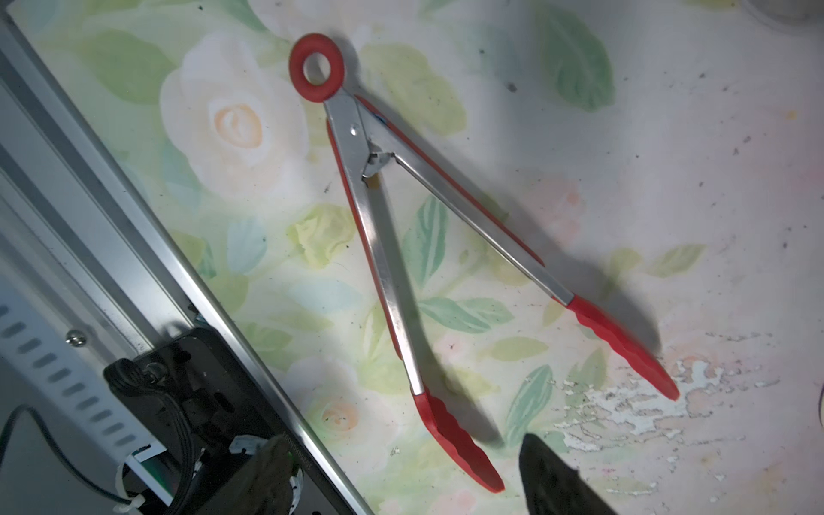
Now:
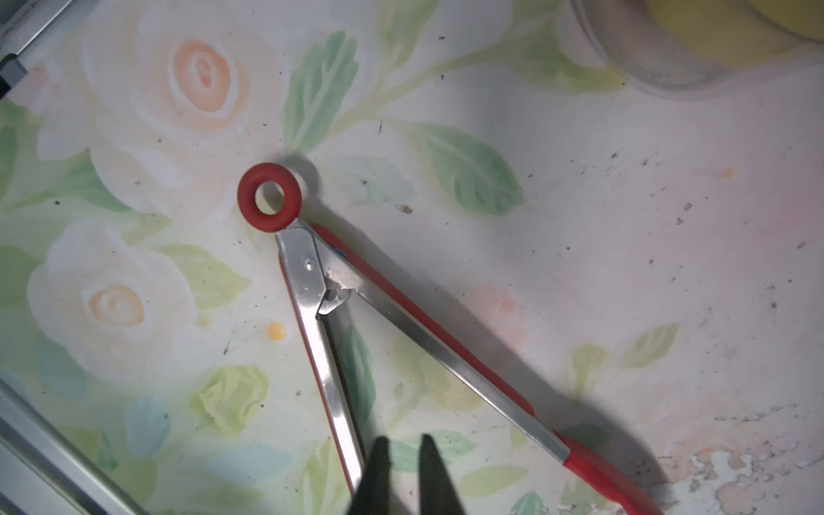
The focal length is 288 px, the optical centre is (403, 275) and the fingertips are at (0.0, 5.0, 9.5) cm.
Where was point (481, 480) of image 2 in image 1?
[509, 347]
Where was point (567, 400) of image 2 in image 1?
[597, 292]
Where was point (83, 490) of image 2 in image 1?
[184, 292]
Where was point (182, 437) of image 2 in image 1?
[274, 261]
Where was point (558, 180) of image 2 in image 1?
[648, 89]
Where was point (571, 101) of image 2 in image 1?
[685, 11]
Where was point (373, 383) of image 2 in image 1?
[444, 245]
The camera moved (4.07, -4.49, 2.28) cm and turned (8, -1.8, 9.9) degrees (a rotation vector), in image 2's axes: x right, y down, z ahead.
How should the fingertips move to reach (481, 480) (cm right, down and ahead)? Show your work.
Same point in image 1: (509, 347)
Lens distortion: small
Without the rotation = (509, 347) rotated by (-8, 1.8, -9.9) degrees = (539, 371)
Shift in y = 371 - 480 = -109 px
Pixels from centre = 371 - 275 = 96 px
Depth = (focal length * move down - pixels from centre * move ahead) / shift = (288 * (-4.49) - 96 * 2.28) / (-109) = (-1293.12 - 218.88) / (-109) = -1512 / (-109) = 13.9 cm
Right of the camera ≈ 3.8 cm
Down from the camera ≈ 9.2 cm
From the fingertips = (right, down, depth) - fingertips = (3.8, 9.2, 13.9) - (0.0, 5.0, 9.5) = (3.8, 4.2, 4.4) cm
Would the fingertips close on that exact spot? no
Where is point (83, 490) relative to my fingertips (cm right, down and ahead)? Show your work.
Same point in image 1: (184, 292)
Lens distortion: small, but non-square pixels can throw off triangulation
Depth by eye ≈ 13.8 cm
Right of the camera ≈ -15.4 cm
Down from the camera ≈ 9.7 cm
From the fingertips = (right, down, depth) - fingertips = (-15.4, 9.7, 13.8) - (0.0, 5.0, 9.5) = (-15.4, 4.7, 4.3) cm
Would the fingertips close on that exact spot? no
